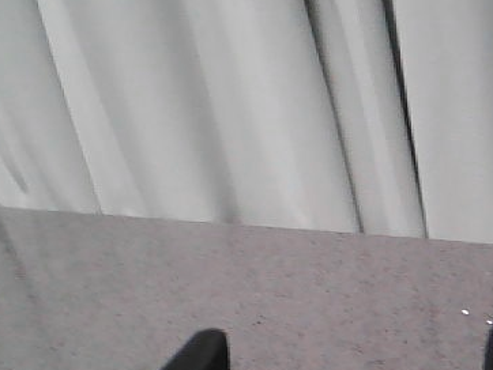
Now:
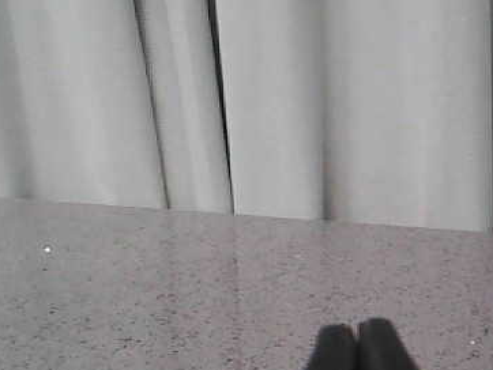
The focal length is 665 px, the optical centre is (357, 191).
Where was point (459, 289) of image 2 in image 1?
out of view
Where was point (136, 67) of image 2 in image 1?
[320, 95]
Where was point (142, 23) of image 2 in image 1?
[321, 51]
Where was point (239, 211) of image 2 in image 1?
[433, 235]
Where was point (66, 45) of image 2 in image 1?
[251, 79]
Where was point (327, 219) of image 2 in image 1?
out of view
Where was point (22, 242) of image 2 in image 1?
[235, 282]
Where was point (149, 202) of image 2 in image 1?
[342, 223]
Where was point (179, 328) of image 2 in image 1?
out of view
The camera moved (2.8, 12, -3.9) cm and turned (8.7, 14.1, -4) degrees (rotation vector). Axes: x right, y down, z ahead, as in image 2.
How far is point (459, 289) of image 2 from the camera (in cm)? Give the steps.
In image 1: out of view, so can't triangulate
Depth by eye ~ 51.6 cm
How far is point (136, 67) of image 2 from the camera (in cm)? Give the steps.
In image 1: (320, 95)
Lens distortion: small
Corrected for the turn = (320, 95) rotated by (-8.7, -14.1, 4) degrees = (155, 187)
Parallax in y = 187 - 67 = 120 px
Pixels from centre = 187 - 191 = -4 px
Depth = (focal length * move down - pixels from centre * move ahead) / parallax = (665 * 12 - (-4) * (-3.9)) / 120 = (7980 - 15.6) / 120 = 7964.4 / 120 = 66.4 cm
